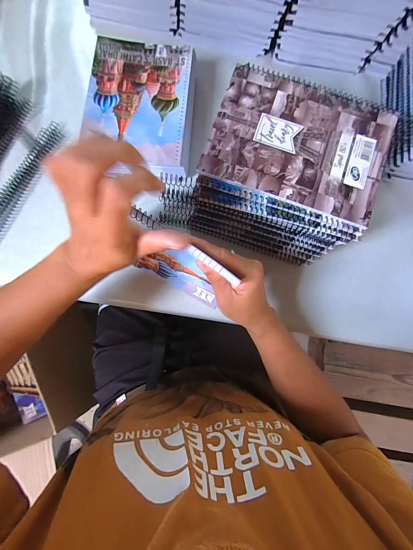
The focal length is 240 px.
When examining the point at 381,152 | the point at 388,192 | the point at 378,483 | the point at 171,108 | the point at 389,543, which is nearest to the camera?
the point at 389,543

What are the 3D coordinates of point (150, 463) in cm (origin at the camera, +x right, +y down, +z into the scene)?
(-4.9, 16.4, 21.0)

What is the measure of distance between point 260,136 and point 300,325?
26.4 centimetres

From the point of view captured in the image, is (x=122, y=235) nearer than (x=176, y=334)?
Yes

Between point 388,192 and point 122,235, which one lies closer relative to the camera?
point 122,235

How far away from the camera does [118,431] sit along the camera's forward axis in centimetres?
24.3

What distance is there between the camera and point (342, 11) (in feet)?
1.165

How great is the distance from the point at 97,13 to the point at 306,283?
572 mm

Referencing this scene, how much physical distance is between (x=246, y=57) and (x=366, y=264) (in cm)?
42.0

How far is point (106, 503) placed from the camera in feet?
0.560

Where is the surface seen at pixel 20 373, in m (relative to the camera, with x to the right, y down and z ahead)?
(-0.472, 0.249, 0.610)

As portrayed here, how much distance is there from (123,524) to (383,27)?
66.3 cm

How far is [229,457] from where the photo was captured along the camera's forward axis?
22.4 cm

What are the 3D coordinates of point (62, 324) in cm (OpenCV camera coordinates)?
(-32.3, 11.2, 54.0)

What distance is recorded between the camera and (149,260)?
13.41 inches

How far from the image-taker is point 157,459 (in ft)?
0.703

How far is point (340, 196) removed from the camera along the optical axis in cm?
26.6

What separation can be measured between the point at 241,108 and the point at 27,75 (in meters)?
0.395

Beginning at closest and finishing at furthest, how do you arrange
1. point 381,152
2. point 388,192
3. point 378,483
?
point 378,483 → point 381,152 → point 388,192

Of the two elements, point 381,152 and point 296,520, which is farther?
point 381,152

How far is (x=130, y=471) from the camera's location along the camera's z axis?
19.9 centimetres

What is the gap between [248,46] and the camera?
41.7cm

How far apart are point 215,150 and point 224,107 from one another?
0.056 meters
